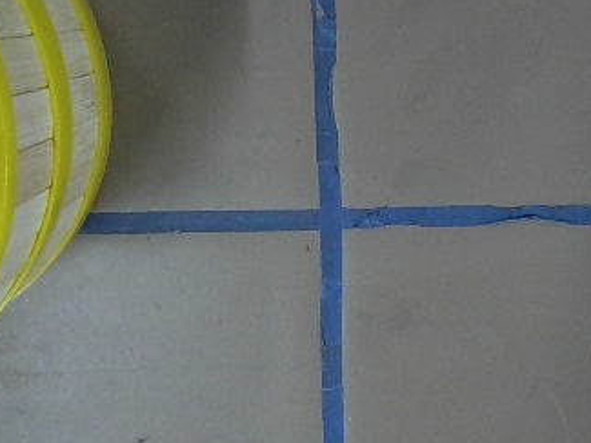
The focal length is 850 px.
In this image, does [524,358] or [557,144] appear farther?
[524,358]

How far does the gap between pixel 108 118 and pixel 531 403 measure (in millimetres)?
238

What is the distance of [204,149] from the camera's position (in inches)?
15.00

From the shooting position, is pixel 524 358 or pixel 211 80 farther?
pixel 524 358

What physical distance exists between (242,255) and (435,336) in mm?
99

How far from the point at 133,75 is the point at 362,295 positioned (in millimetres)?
142

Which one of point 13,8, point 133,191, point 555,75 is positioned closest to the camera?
point 13,8

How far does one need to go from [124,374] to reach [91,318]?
3.1 cm

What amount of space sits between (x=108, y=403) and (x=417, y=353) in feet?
0.490

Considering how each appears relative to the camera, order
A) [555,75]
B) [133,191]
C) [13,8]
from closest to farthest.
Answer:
[13,8]
[555,75]
[133,191]

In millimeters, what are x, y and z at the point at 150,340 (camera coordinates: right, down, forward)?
(-67, 56, 406)

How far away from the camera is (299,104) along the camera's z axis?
373mm

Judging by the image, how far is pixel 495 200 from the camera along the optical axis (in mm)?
379

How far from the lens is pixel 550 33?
1.176 feet

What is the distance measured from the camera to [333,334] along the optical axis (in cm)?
40.0

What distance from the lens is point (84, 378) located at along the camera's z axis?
413 mm

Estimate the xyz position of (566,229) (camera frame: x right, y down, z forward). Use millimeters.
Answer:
(125, 4, 380)

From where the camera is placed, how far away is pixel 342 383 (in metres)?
0.406

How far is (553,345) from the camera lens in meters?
0.395

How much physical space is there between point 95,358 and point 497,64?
0.754ft

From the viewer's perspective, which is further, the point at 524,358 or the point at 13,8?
the point at 524,358

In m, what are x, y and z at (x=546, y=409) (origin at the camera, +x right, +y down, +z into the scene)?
(0.122, 0.092, 0.404)

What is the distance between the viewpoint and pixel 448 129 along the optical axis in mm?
372
